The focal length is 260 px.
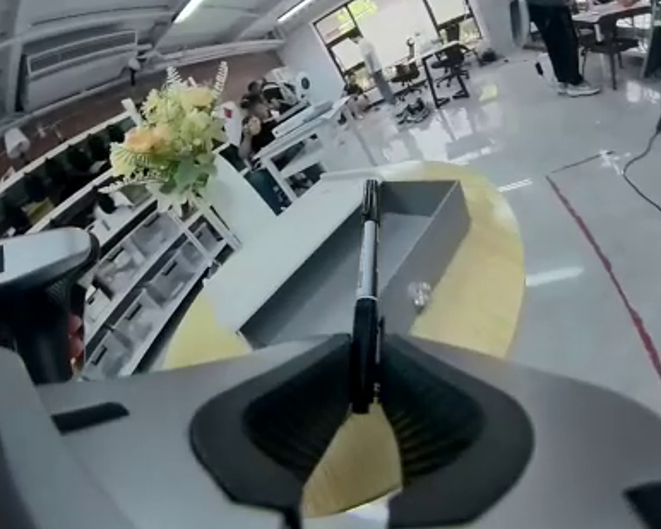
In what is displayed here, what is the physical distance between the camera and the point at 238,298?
10.58 inches

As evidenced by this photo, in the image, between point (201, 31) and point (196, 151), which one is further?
point (201, 31)

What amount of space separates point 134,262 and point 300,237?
2427mm

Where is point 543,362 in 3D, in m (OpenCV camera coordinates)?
(0.662, 0.349, 0.666)

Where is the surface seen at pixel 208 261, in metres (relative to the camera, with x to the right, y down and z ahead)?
(-1.247, -0.007, 2.589)

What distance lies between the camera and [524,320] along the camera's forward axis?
30.79 inches

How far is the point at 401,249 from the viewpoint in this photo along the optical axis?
0.284 metres

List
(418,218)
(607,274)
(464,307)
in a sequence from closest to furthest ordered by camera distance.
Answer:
1. (464,307)
2. (418,218)
3. (607,274)

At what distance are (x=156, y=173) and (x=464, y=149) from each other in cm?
215.6

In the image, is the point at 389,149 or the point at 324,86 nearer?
the point at 389,149

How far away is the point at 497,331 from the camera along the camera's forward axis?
17.1 cm

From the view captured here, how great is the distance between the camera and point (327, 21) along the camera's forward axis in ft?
11.720

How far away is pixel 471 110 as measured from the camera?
88.90 inches

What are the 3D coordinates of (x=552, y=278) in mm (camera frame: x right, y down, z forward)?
(840, 90, 794)

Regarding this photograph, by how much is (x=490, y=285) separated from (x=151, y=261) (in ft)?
8.692

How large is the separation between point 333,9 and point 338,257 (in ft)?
18.331

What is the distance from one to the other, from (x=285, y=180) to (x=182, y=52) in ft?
9.779

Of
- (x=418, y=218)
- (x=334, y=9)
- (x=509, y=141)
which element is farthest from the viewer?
(x=334, y=9)

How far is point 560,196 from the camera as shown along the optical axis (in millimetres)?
976

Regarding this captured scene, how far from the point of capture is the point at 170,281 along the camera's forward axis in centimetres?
231.8

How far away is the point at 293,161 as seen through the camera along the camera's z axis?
1909 mm

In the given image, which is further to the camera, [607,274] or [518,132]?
[518,132]

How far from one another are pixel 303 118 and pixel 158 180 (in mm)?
1641
